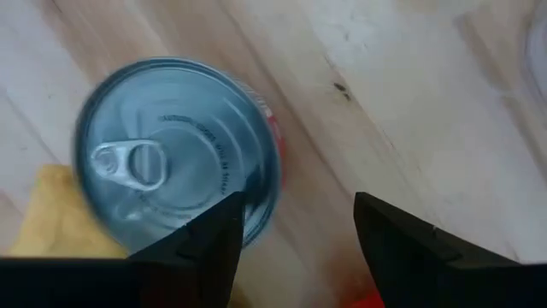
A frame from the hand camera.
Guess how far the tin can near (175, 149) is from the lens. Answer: about 0.106 metres
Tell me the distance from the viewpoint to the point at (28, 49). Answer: about 0.141 metres
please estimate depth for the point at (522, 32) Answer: about 0.114 metres
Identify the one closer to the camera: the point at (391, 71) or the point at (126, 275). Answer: the point at (126, 275)
